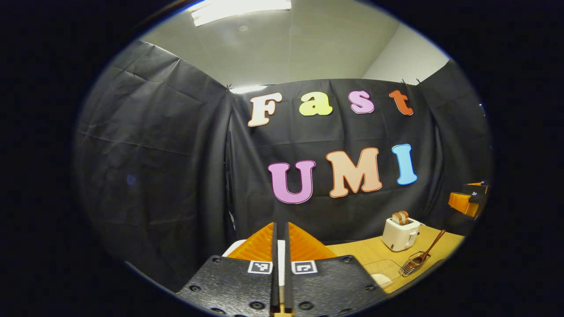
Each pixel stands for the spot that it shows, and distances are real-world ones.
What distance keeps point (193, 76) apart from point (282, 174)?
0.93 m

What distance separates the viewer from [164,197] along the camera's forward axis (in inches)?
17.33

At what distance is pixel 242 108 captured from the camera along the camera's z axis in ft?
3.48

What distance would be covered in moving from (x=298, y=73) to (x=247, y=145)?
1.23 m

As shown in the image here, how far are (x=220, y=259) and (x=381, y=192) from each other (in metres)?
0.87

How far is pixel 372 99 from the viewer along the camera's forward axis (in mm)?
759

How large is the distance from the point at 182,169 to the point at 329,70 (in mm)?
1954

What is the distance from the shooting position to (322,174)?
2.530 feet

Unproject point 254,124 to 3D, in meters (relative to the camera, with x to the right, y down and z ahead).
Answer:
(-0.195, -0.296, 0.998)

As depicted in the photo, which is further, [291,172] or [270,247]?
[291,172]

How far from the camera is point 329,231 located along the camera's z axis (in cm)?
68.7

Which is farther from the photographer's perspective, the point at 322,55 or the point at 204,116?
the point at 322,55

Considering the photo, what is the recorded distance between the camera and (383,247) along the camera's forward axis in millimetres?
407

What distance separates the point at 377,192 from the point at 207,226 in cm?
102.3

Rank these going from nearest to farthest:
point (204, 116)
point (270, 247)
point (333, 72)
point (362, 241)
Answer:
point (270, 247), point (362, 241), point (204, 116), point (333, 72)

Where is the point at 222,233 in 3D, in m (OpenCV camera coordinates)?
(-0.375, 0.534, 0.731)

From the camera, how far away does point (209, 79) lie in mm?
780

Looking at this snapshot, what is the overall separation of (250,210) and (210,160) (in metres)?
0.45

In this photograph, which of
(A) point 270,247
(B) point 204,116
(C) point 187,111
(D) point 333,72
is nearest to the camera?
(A) point 270,247

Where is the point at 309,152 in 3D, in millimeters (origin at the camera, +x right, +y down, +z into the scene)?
(167, -51, 820)

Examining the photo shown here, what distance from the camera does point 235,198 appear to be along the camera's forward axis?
0.86m

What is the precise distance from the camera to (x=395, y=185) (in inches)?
24.61

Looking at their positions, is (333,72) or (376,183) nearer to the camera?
(376,183)
